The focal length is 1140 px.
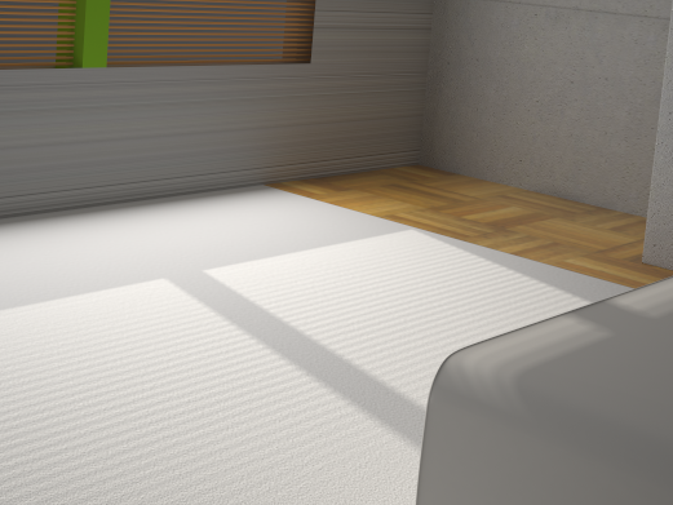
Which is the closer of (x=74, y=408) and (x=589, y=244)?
(x=74, y=408)

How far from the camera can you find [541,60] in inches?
258

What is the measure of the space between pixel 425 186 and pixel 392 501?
3.91 metres

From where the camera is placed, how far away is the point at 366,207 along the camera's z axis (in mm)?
5934

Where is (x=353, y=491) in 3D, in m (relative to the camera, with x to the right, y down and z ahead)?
(0.04, 0.57, 2.86)

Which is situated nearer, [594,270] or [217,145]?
[594,270]

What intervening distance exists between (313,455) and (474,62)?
4277mm

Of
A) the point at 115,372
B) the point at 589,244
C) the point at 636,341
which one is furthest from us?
the point at 589,244

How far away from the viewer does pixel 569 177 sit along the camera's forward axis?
6554 mm

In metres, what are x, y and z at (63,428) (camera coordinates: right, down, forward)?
(-0.71, 0.45, 3.07)

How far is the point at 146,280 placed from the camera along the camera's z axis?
437 cm

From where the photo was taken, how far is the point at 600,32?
6.28 m

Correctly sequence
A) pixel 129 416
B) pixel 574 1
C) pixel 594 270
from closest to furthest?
pixel 129 416
pixel 594 270
pixel 574 1

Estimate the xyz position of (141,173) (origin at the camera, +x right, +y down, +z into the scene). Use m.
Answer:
(-0.96, -0.39, 5.61)

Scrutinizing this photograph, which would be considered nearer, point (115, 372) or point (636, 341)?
point (636, 341)

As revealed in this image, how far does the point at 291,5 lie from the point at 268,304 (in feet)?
8.89

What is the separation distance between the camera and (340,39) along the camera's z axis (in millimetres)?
6448

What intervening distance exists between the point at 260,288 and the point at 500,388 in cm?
229

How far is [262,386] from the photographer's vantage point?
345 cm

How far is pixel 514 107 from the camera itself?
22.1ft

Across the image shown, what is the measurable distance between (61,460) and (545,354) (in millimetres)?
1259

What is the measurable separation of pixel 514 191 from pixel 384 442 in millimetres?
3736

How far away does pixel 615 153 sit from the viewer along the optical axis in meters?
6.33
